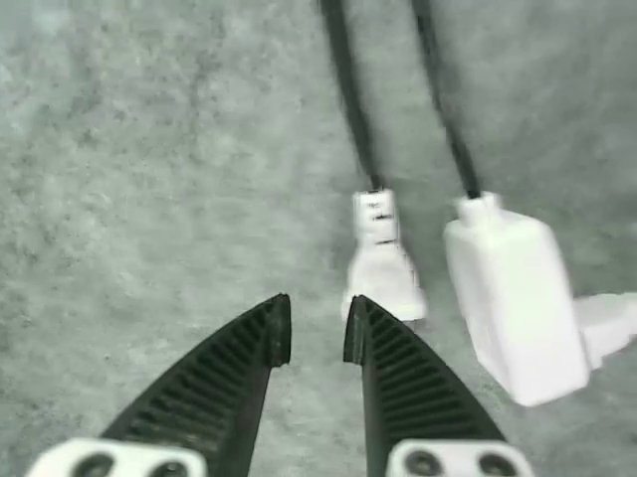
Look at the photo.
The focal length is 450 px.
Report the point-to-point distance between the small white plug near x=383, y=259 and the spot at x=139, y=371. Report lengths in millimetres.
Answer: around 91 mm
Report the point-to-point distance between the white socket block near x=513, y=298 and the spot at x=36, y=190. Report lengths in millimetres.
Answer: around 141 mm
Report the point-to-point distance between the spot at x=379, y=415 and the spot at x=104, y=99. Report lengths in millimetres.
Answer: around 113 mm
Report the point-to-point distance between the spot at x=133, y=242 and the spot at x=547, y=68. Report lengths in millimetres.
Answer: around 132 mm
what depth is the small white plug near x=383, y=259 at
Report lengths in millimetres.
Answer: around 140 mm
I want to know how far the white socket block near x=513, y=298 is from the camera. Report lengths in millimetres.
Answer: around 117 mm
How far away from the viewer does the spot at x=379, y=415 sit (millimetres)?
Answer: around 85 mm
